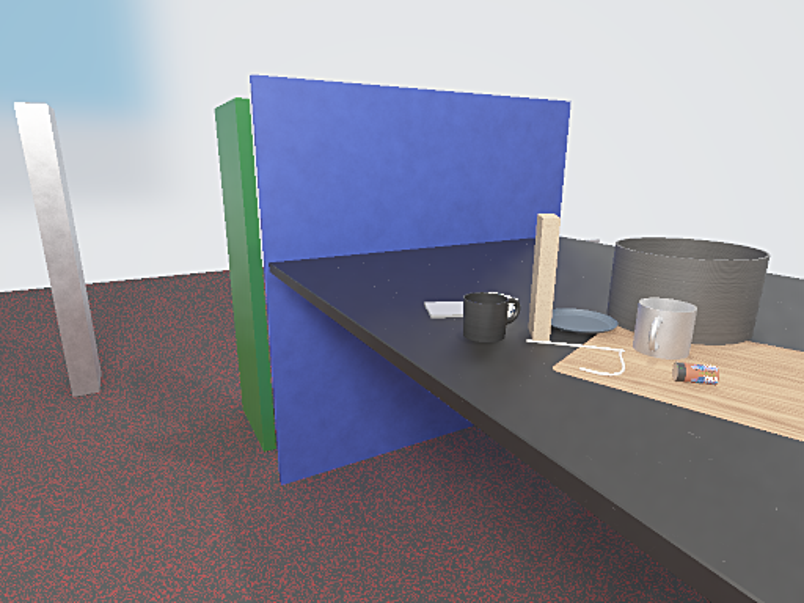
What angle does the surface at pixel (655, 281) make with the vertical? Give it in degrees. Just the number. 0
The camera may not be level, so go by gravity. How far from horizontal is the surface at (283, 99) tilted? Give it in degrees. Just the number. 90
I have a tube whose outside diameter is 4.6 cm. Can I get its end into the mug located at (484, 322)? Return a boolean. True
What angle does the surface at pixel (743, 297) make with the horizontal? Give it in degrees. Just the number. 90
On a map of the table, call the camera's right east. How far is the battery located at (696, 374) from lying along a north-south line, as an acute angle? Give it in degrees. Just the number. 76
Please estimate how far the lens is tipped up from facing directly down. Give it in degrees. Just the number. 74
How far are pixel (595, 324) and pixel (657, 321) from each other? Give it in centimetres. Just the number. 17.9
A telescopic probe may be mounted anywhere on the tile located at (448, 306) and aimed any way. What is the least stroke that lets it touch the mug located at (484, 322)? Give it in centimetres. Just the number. 6.6
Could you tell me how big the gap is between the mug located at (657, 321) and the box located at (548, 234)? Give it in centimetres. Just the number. 13.1
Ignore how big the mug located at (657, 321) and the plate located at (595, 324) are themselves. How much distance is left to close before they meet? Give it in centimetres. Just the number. 4.3
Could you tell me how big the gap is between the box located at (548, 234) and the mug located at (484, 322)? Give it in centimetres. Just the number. 1.7
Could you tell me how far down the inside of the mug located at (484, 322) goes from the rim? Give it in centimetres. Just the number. 6.2
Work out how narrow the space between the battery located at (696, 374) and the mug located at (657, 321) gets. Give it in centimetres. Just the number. 4.6
